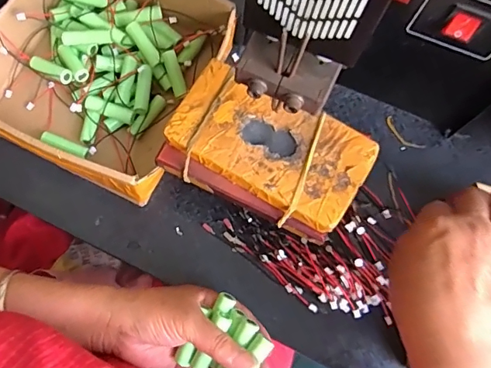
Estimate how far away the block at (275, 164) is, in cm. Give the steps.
Opposite edges: (176, 108), (354, 199)
True span ≈ 15.7 cm
Apparent span = sqrt((354 - 176)^2 + (199 - 108)^2) = 200 px
Focal length ≈ 460 px
Depth = focal length * true span / apparent span = 460 * 15.7 / 200 = 36.1 cm
